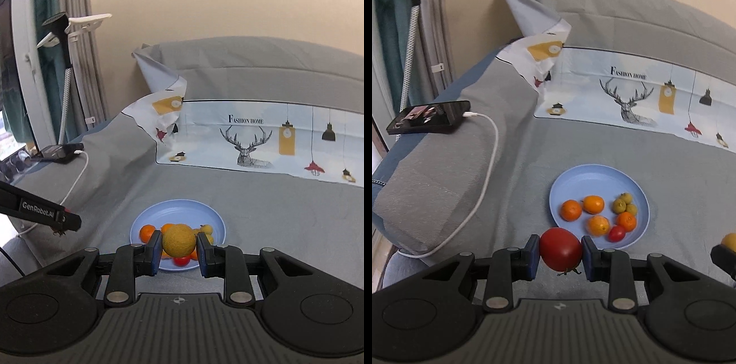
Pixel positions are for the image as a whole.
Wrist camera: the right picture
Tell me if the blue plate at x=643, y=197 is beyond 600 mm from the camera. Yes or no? no
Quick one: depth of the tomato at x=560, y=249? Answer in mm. 128
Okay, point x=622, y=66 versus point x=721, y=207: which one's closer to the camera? point x=721, y=207
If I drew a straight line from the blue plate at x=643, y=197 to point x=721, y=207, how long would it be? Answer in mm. 236
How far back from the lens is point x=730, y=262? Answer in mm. 116
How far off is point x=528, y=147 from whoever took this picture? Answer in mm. 507
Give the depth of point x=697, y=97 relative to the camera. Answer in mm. 596
